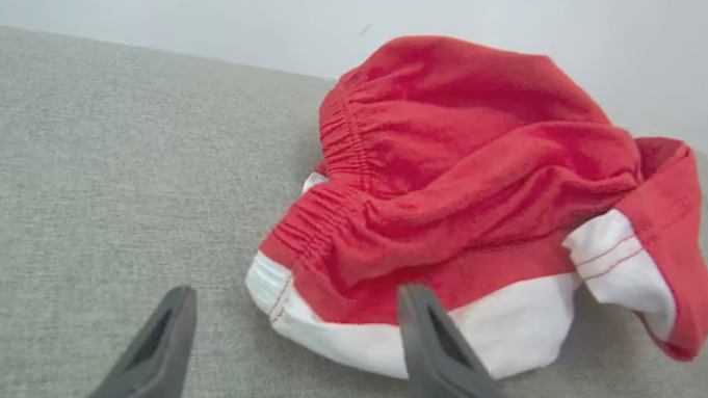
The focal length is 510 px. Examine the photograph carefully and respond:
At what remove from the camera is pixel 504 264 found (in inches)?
6.63

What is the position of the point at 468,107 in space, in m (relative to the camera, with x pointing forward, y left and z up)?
(0.213, -0.044, 0.036)

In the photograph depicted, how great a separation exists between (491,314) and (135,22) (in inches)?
17.06

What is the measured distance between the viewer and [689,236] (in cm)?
18.1

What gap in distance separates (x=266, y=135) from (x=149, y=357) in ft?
0.603

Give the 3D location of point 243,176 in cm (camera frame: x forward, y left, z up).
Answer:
(21.4, 4.7, 1.0)

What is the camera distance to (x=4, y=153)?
0.566 feet

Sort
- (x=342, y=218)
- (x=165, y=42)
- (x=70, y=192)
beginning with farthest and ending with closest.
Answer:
(x=165, y=42)
(x=70, y=192)
(x=342, y=218)

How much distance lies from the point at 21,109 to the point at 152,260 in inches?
4.03

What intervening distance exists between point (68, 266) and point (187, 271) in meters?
0.036

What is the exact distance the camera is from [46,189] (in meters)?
0.165

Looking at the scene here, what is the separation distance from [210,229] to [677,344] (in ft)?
0.536

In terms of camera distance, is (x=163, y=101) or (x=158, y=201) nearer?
(x=158, y=201)

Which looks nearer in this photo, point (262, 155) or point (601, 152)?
point (601, 152)

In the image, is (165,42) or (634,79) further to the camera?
(634,79)

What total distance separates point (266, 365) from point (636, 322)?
0.177m

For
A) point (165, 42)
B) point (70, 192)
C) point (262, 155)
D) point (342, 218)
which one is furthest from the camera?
point (165, 42)

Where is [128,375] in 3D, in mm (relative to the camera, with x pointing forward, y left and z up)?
(74, 35, -28)

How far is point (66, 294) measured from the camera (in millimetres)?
135

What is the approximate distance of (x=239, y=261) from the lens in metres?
0.172

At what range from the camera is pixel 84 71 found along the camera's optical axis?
24.9 centimetres

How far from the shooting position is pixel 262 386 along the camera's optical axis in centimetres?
13.8

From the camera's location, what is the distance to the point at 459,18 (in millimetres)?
589
